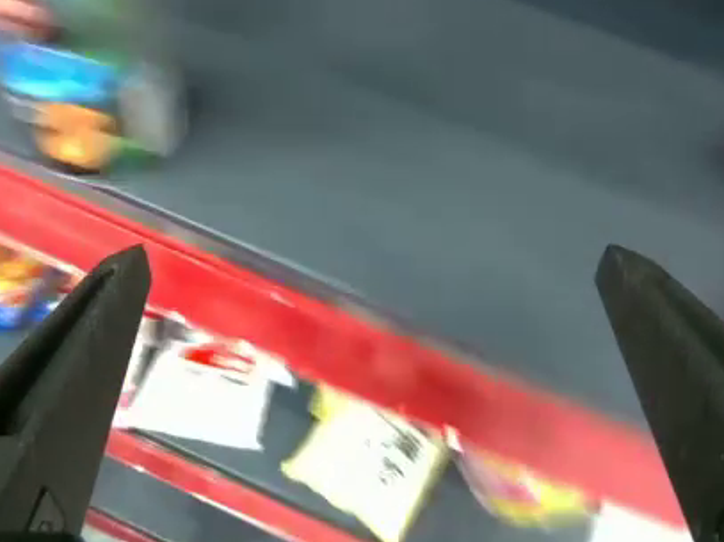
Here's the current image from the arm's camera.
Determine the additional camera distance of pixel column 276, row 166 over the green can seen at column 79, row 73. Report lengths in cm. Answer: 8.6 cm
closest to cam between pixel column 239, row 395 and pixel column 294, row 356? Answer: Pixel column 294, row 356
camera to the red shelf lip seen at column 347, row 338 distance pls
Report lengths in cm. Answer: 25.2 cm
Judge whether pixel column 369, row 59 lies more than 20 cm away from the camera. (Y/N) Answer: Y
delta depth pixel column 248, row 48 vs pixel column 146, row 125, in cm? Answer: 9.3 cm
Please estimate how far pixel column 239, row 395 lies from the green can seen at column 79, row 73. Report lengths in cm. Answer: 46.9 cm
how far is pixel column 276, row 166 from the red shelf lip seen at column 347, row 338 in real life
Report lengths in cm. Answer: 9.9 cm
